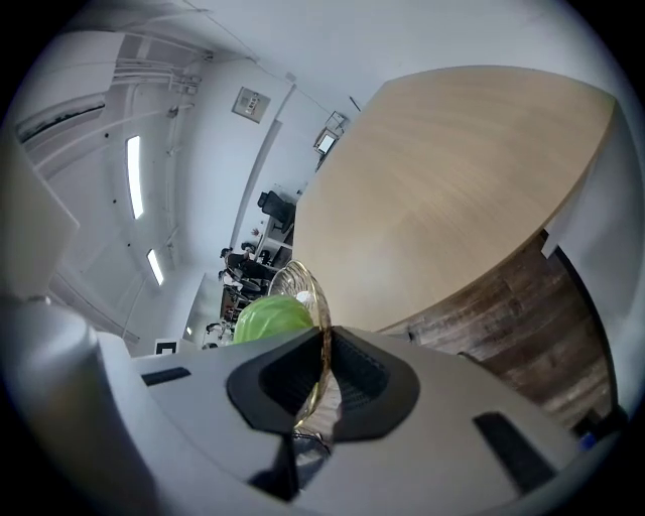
please estimate depth for the spot at column 184, row 239
Give it in m. Reply in plain English.

I'd say 3.55 m.

What is the distance between the camera and the spot at column 202, row 215 in m? Reply in plain English.

3.13 m, roughly.

Is the spot at column 195, row 281 nearer the camera than the spot at column 425, row 131 is? Reply YES or NO.

NO

is the spot at column 394, row 241 nearer to camera compared to the spot at column 194, row 250
Reply YES or NO.

YES

Please estimate how far the spot at column 232, row 233 lies from the spot at column 194, row 250. Give it in m. Reply in plain English.

They're about 1.70 m apart.

How far from the spot at column 394, row 241 is the spot at column 425, row 131 in m? Reply in plain English.

Around 0.29 m, point to point.

